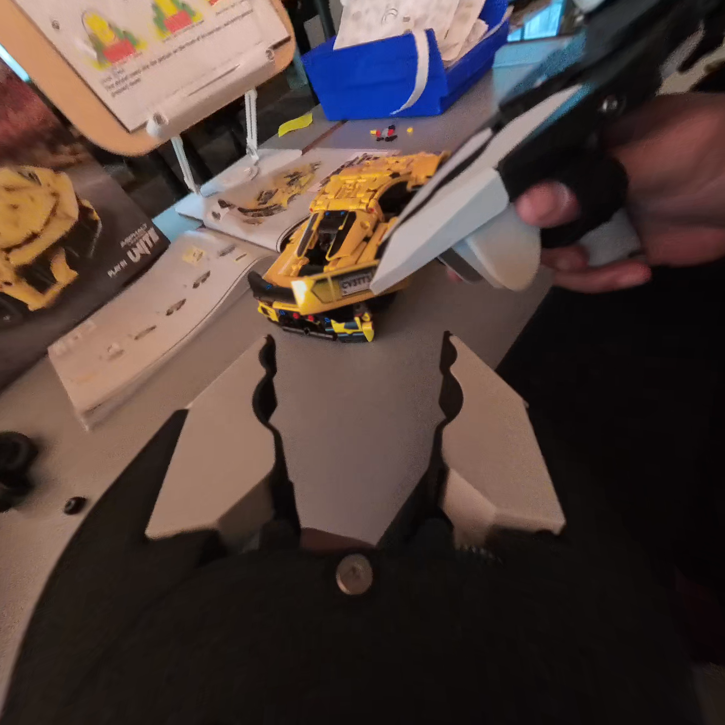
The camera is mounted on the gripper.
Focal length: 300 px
**Question:** How much distance separates the camera from the surface at column 497, row 436? Use centimetres. Answer in a sentence.
**Answer:** The surface at column 497, row 436 lies at roughly 8.0 cm from the camera.

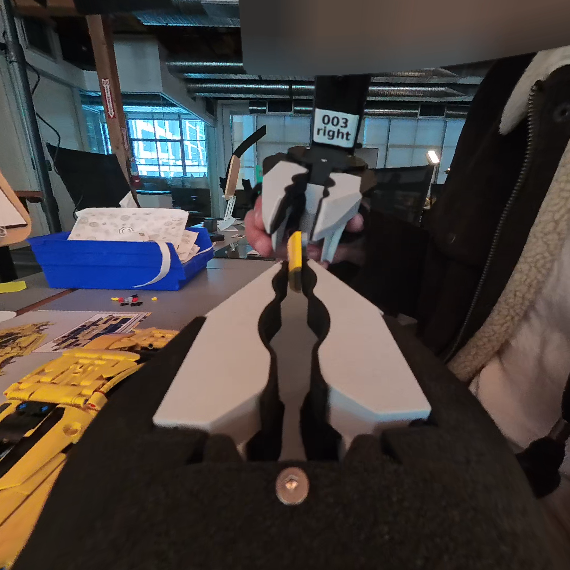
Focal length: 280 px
**Question:** How much distance separates the camera from the surface at column 305, row 408? Use centimetres. Answer in a sentence.
**Answer:** The surface at column 305, row 408 lies at roughly 27.2 cm from the camera.

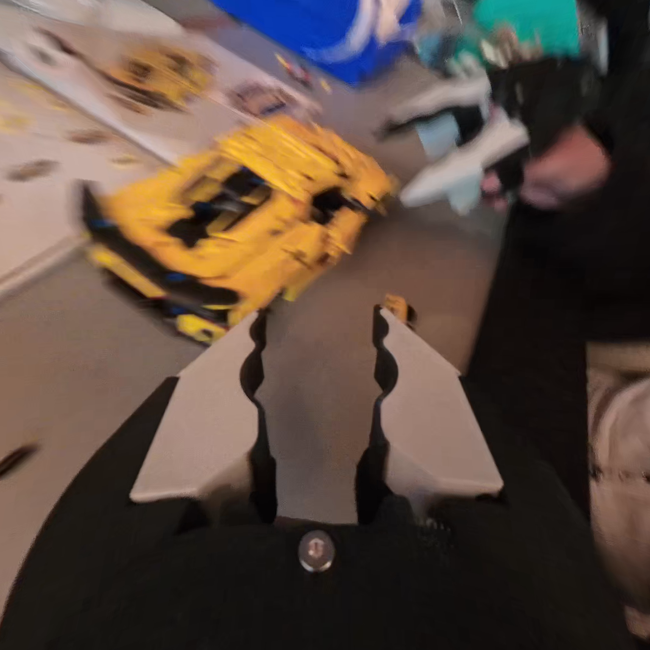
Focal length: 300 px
**Question:** How much distance separates the camera from the surface at column 196, row 190? Use centimetres. Answer in a sentence.
**Answer:** The surface at column 196, row 190 lies at roughly 19.1 cm from the camera.

